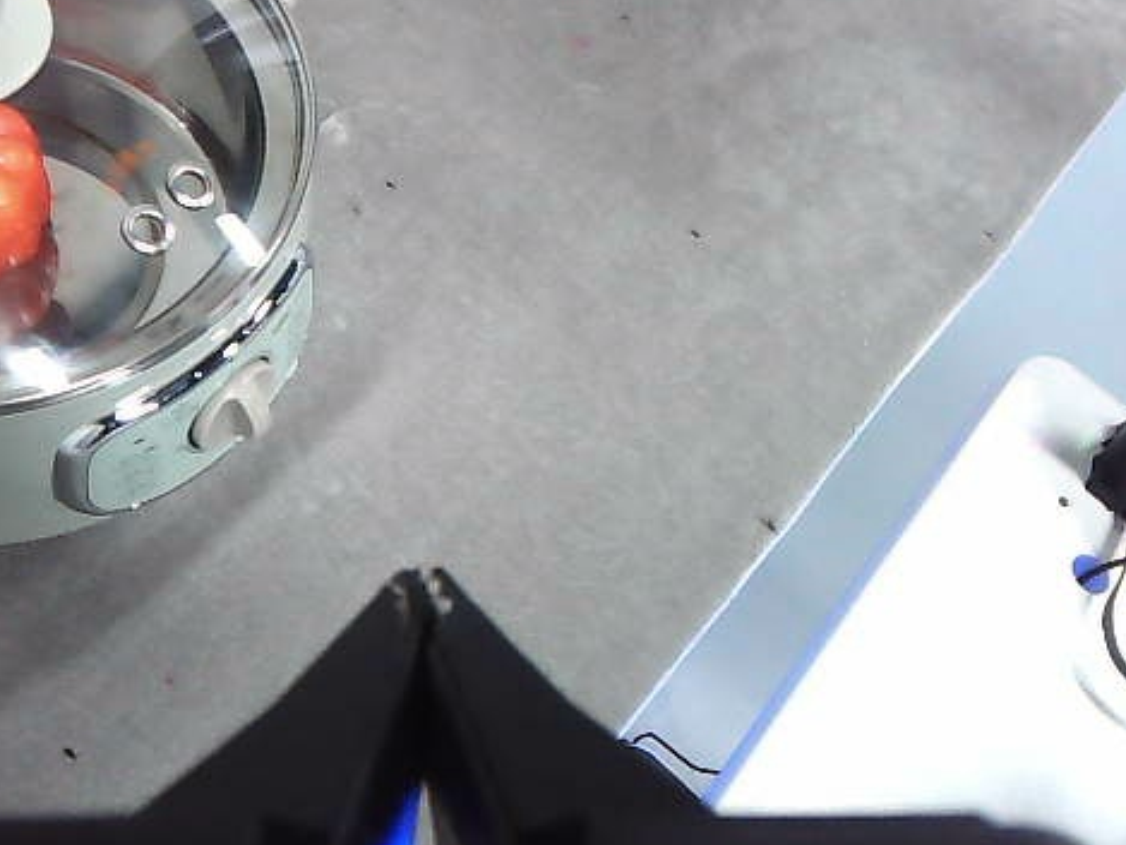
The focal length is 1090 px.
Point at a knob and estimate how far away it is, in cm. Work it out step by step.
Position in the image: (236, 414)
Edge pixels: (201, 451), (274, 378)
Size in pixels = √((274 - 201)² + (451 - 378)²) = 103 px
Actual size ≈ 3.8 cm
Depth = focal length × actual size / size in pixels = 1090 × 3.8 / 103 = 40.2 cm
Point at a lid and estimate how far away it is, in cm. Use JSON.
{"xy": [166, 97], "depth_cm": 46.2}
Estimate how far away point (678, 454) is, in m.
0.515
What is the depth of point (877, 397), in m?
0.550
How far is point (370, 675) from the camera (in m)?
0.100
